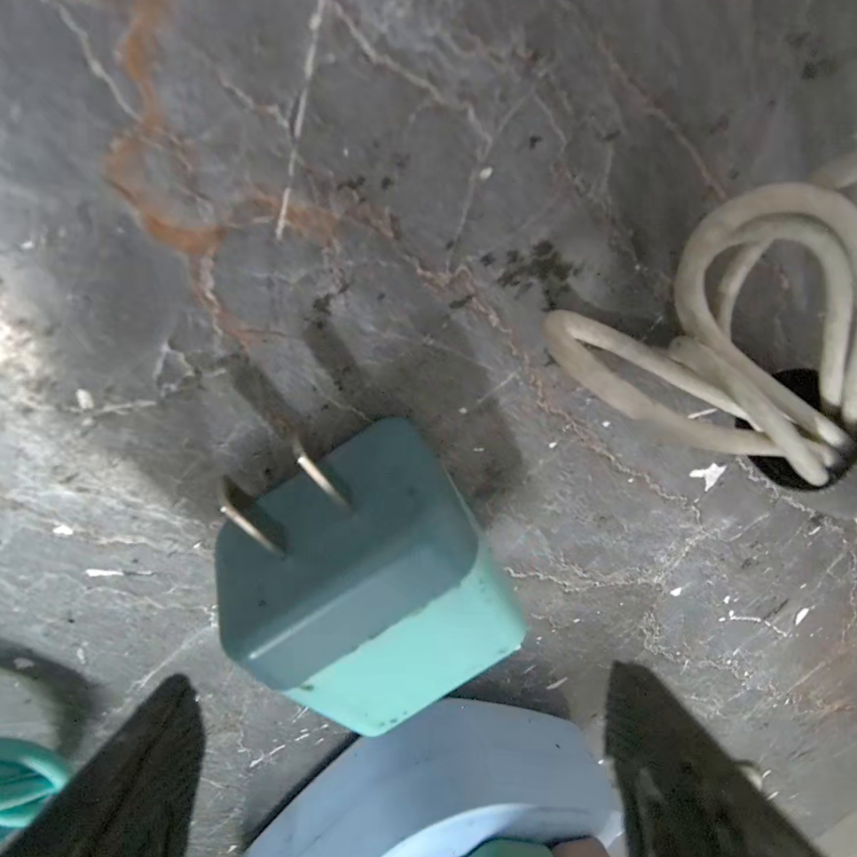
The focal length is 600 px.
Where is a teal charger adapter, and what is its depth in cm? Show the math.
Position in the image: (357, 578)
Edge pixels: (237, 665), (475, 519)
Size in pixels = √((475 − 237)² + (665 − 519)²) = 279 px
True size ≈ 4.2 cm
Distance = focal length × true size / size in pixels = 600 × 4.2 / 279 = 9.0 cm
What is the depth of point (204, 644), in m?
0.12
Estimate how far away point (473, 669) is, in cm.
11.1
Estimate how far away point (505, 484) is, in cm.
12.7
